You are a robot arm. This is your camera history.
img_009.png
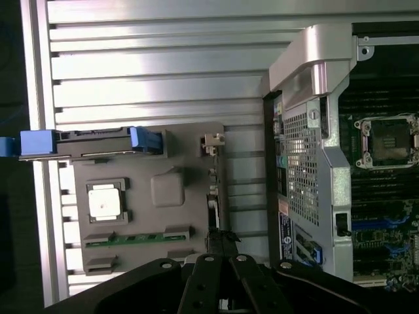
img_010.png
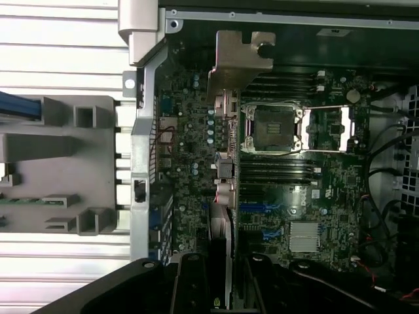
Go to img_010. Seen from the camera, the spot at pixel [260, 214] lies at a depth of 38.2 cm.
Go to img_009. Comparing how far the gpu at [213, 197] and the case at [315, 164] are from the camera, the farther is the gpu.
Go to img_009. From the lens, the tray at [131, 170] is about 37.0 cm away.
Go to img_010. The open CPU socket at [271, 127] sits 37.2 cm from the camera.
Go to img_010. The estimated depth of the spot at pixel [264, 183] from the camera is 37.7 cm.
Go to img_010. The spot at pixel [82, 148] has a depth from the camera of 38.6 cm.
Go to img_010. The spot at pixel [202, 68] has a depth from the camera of 36.6 cm.
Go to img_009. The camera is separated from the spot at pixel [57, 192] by 37.2 cm.
